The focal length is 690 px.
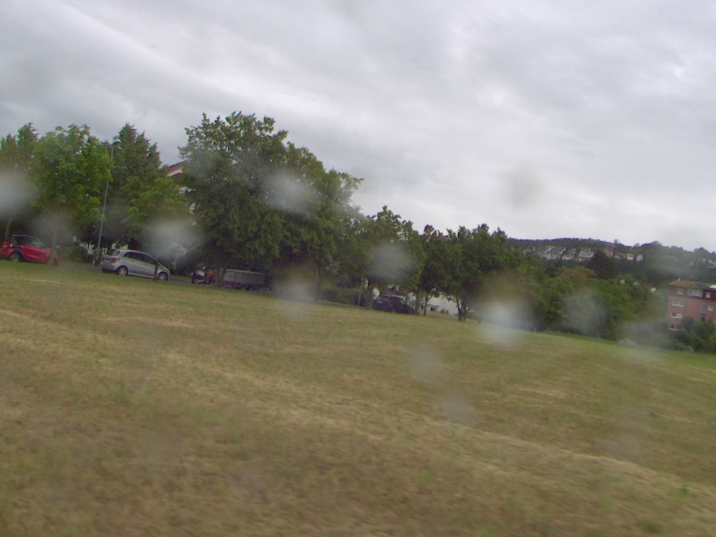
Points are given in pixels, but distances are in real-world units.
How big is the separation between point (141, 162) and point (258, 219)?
16.8 metres

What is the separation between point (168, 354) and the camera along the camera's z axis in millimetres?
9203

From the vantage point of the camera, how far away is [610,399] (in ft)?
42.1

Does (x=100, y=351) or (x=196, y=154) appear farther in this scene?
(x=196, y=154)

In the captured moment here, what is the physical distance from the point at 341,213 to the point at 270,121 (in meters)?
7.20

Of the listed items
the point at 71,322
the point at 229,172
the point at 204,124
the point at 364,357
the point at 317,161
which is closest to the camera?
the point at 71,322

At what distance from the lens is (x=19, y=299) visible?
14.2m

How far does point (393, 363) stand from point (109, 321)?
5330 millimetres

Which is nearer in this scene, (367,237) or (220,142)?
(220,142)

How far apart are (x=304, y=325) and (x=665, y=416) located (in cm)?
1054

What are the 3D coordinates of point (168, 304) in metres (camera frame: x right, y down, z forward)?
(-5.45, 1.00, 19.60)

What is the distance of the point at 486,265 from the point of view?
61875mm

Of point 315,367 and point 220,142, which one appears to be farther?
point 220,142

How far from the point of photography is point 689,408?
13.4m

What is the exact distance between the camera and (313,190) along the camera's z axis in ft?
145

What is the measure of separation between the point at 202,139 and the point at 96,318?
2995 cm

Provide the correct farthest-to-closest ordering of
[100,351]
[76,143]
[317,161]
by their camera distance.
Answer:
[317,161] → [76,143] → [100,351]

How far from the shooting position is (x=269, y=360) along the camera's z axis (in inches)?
411

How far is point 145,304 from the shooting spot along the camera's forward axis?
18.5m

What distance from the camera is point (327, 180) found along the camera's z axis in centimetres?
4545

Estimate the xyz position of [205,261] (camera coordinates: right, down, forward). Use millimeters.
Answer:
(-13338, -627, 59875)

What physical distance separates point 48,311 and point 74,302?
3139 mm

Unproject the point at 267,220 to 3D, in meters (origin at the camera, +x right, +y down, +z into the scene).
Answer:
(-5.35, -2.69, 40.20)
